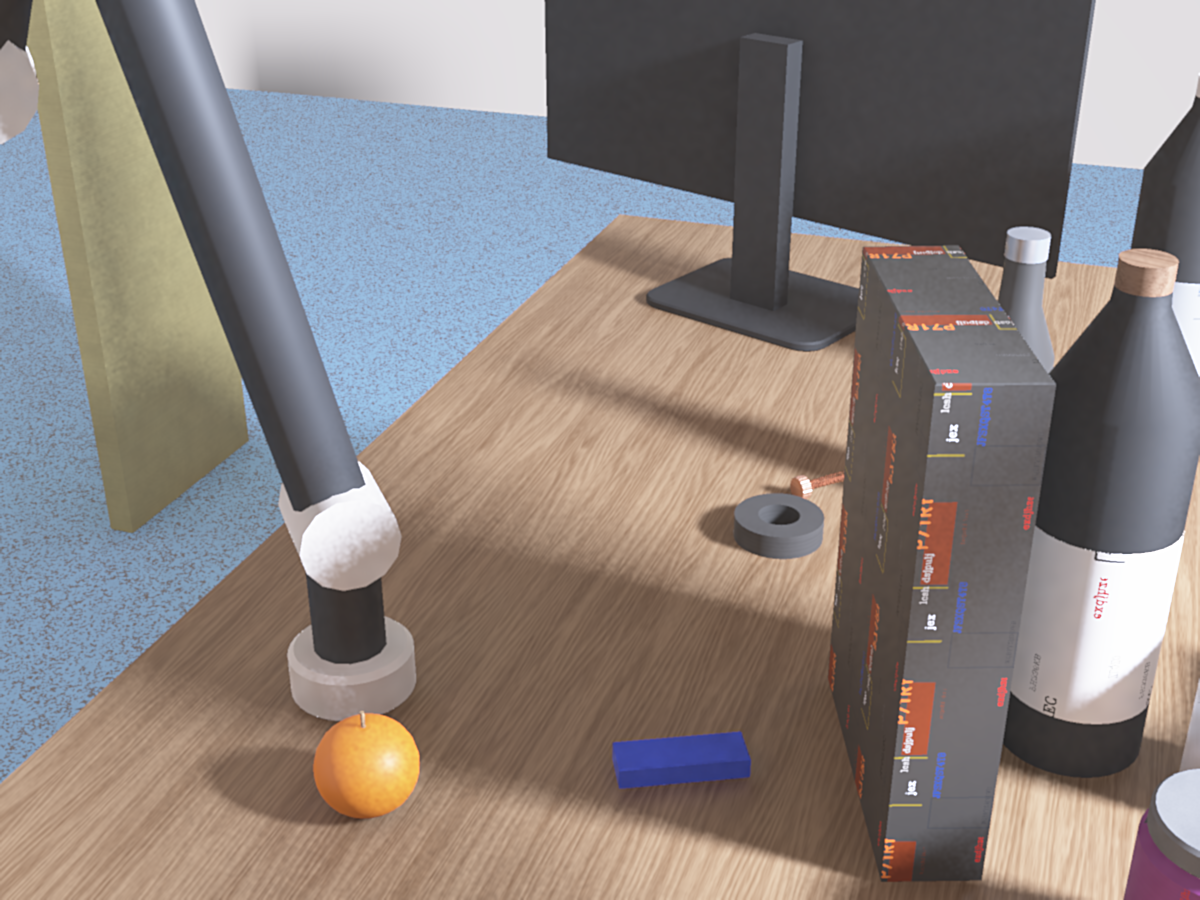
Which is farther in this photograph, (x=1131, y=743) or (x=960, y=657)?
(x=1131, y=743)

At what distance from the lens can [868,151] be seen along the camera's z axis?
4.673ft

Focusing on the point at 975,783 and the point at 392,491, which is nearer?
the point at 975,783

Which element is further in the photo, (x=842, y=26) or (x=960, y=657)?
(x=842, y=26)

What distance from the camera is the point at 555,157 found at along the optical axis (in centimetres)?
169.2

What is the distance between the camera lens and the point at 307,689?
93.3 cm

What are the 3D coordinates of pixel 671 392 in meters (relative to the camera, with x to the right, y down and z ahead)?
(0.066, -0.053, 1.380)

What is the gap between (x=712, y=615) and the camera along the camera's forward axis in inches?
41.24

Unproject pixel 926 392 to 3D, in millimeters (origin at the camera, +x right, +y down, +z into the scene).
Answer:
(152, -27, 694)

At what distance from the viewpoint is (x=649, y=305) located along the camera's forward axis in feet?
5.150

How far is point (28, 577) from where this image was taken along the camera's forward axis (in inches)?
110.35

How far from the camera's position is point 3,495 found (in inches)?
121.62

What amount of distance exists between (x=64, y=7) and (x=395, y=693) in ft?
6.504

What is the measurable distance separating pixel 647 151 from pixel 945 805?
0.968 meters

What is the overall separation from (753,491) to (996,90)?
0.432 m

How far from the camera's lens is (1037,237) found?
1062 mm

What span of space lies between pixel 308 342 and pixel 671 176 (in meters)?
0.820
